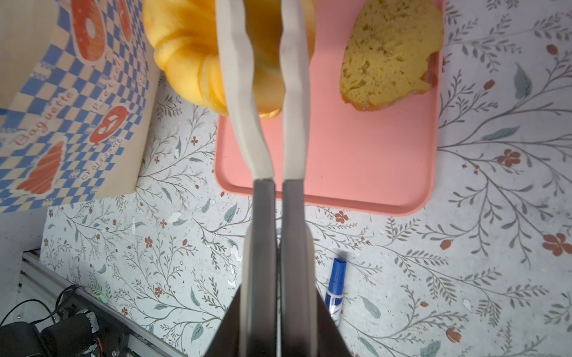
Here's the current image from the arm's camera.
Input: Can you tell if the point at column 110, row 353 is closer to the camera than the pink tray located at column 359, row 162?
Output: No.
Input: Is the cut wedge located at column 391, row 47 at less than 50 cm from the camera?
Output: Yes.
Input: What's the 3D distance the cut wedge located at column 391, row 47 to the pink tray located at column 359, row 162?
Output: Around 115 mm.
